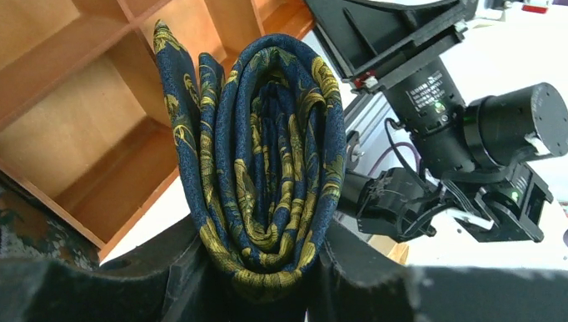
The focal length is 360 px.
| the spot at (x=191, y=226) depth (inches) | 3.9 |
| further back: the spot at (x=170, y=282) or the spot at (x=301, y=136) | spot at (x=301, y=136) |
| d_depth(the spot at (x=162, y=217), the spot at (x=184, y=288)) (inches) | 8.7 |
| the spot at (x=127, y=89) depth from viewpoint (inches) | 9.0 |
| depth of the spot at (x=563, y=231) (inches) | 13.9 |
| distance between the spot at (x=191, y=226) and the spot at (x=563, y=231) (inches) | 15.5 |
